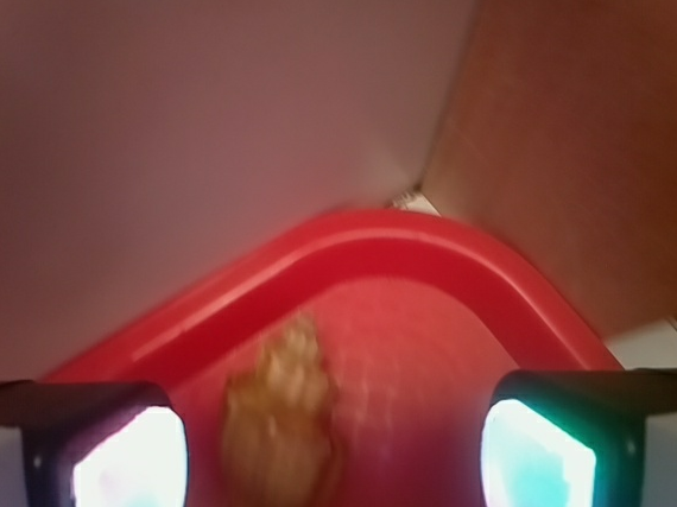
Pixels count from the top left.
point (244, 343) depth value: 130 millimeters.
point (563, 154) camera distance: 99 millimeters.
straight-line distance point (95, 210) to point (251, 29): 50 millimeters.
point (97, 206) to point (244, 343) straight line: 67 millimeters.
point (251, 29) depth estimate: 74 millimeters.
point (95, 210) camera distance: 82 millimeters.
